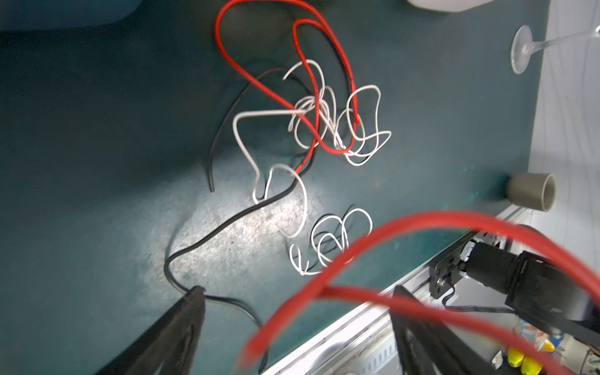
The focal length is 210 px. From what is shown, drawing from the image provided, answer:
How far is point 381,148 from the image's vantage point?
246 millimetres

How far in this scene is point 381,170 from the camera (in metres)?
0.253

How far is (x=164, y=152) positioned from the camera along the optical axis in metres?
0.149

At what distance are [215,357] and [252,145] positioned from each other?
0.613ft

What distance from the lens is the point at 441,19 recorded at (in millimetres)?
256

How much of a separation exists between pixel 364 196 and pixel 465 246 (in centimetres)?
26.5

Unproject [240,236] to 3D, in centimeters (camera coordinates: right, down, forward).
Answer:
(-4.9, 4.6, 18.6)

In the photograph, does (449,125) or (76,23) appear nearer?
(76,23)

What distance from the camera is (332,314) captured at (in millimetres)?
258

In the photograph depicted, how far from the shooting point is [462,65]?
0.953 feet

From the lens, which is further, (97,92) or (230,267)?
(230,267)

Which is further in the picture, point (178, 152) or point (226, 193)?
point (226, 193)

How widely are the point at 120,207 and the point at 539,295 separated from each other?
18.52 inches

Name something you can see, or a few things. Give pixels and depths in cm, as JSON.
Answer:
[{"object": "grey cup", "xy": [530, 191], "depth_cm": 37.9}]

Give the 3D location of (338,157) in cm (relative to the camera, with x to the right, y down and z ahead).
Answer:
(4.4, -2.2, 22.1)

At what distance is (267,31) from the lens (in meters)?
0.166

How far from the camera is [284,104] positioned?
0.169 meters

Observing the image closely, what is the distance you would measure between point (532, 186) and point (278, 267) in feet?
1.579
